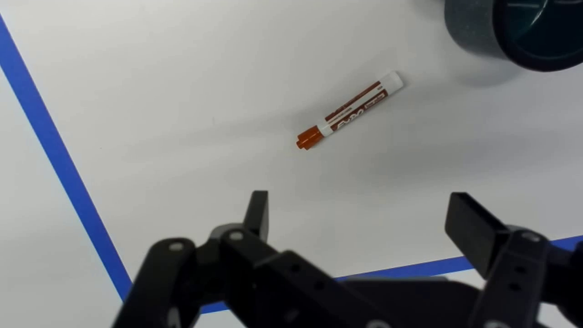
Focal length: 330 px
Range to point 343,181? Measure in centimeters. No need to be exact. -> 38 centimeters
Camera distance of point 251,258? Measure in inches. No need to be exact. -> 4 inches
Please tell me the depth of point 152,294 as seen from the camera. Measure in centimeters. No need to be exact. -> 9 centimeters
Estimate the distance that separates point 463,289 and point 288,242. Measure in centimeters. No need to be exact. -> 32 centimeters
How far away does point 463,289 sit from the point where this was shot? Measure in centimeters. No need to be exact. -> 9 centimeters
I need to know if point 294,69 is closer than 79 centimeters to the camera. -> yes
